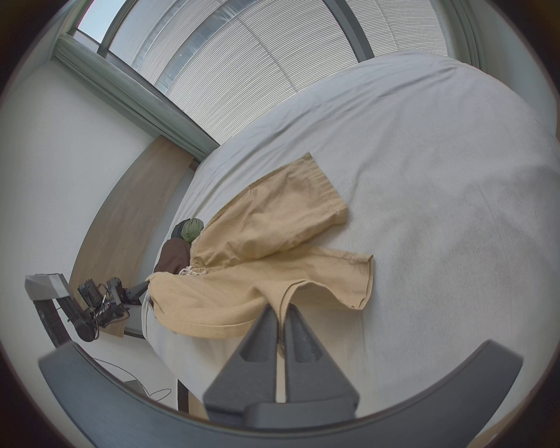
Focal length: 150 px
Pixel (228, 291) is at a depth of 26.4 cm.
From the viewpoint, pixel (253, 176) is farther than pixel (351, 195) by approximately 24.4 cm.
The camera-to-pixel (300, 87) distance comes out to 87.2 cm.
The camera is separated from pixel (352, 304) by 16.3 cm.
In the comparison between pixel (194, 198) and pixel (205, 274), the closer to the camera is pixel (205, 274).
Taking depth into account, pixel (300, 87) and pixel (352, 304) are 131.1 cm apart.
